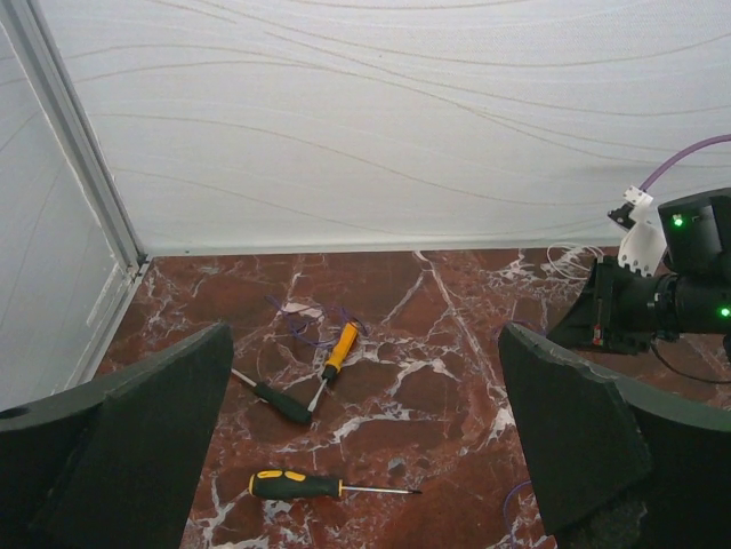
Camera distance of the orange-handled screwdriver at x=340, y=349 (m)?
~0.527 meters
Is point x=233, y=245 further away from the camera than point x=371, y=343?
yes
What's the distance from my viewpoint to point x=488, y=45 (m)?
~0.522 meters
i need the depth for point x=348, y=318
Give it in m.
~0.583 meters
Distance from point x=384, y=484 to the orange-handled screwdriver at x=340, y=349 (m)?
~0.159 meters
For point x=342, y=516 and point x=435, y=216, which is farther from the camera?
point x=435, y=216
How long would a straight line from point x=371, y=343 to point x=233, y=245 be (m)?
~0.295 meters
